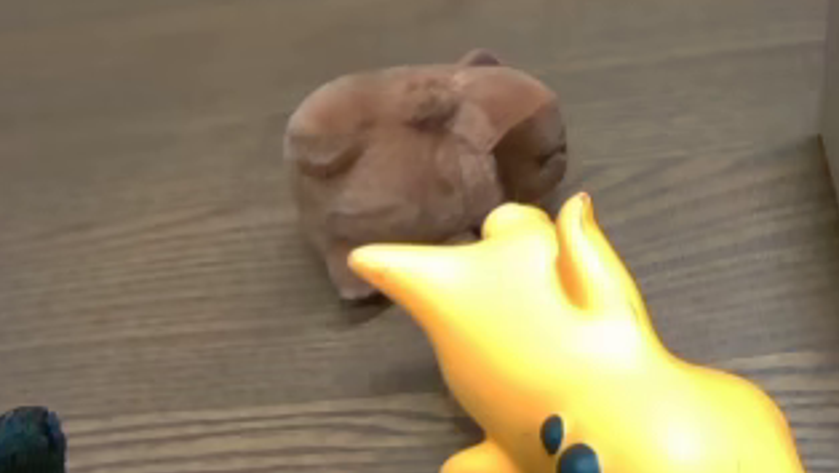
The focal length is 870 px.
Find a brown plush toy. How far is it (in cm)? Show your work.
Pixel: (428, 142)
Edges: (299, 216), (540, 83)
Apparent size = √((540 − 299)² + (216 − 83)²) = 275 px
True size ≈ 10.6 cm
Distance from the camera = focal length × true size / apparent size = 870 × 10.6 / 275 = 33.5 cm
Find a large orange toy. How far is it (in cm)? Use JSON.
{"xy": [642, 439], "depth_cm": 20.4}
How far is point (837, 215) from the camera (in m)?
0.347
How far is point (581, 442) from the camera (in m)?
0.209
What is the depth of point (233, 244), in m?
0.394
